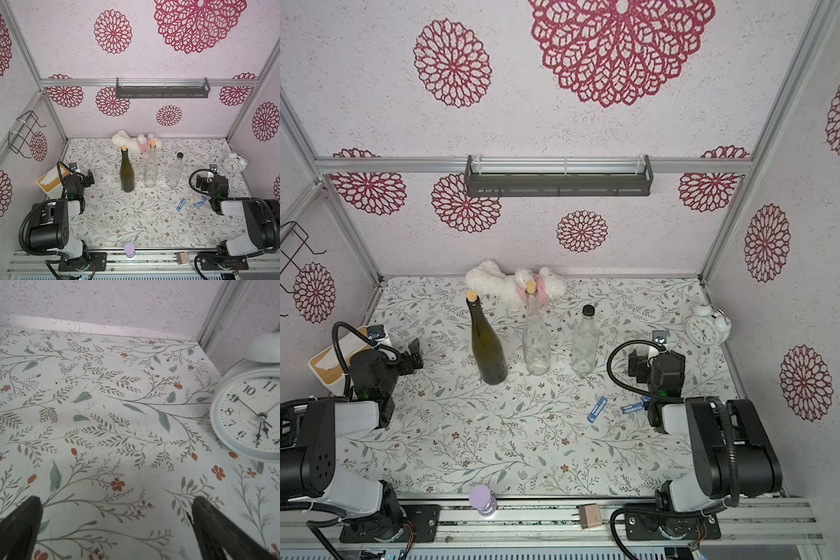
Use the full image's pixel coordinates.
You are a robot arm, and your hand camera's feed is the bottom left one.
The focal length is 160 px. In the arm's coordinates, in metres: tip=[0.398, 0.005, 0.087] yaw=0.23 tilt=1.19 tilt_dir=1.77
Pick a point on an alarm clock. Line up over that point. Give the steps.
Alarm clock: at (273, 415)
Going straight down, the gripper lands at: (110, 528)
Gap right in the image ≈ 0.169 m
Gap up in the image ≈ 0.089 m
Image right, in the arm's axes = (cos(yaw), sin(yaw)) = (cos(0.23), sin(0.23)) = (0.974, 0.228)
Image up, in the arm's axes = (-sin(yaw), cos(yaw)) = (-0.228, 0.974)
Move = gap right · image right + gap up · image up = 0.169 · (0.974, 0.228) + 0.089 · (-0.228, 0.974) = (0.144, 0.125) m
New position = tip + move = (0.398, 0.005) + (0.144, 0.125) = (0.542, 0.130) m
Length of the move = √(0.144² + 0.125²) = 0.191 m
Lined up before moving (within 0.02 m)? 0.191 ≥ 0.02, so no
